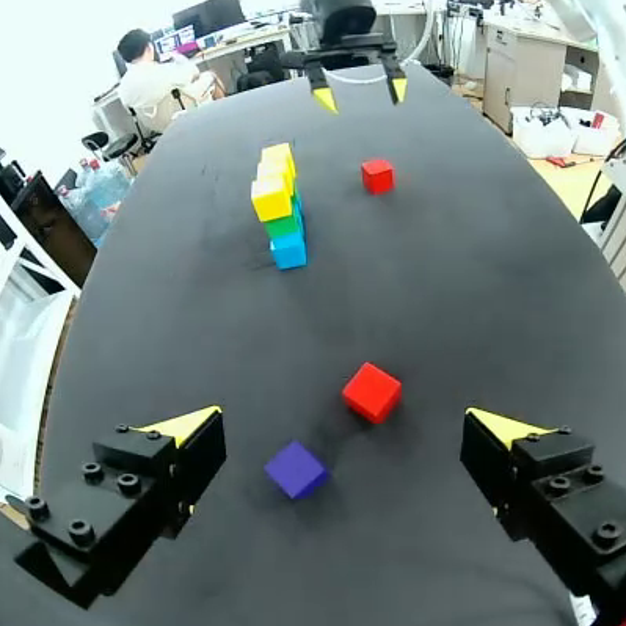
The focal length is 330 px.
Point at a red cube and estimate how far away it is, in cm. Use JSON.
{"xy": [374, 391], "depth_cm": 22.5}
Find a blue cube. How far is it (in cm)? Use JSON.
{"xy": [286, 247], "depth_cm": 32.0}
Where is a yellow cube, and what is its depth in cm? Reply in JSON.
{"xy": [269, 192], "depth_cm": 28.1}
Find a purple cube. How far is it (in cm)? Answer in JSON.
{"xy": [297, 469], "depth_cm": 19.6}
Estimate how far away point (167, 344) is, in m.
0.306
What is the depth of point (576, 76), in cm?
146.8
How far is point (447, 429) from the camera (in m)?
0.225
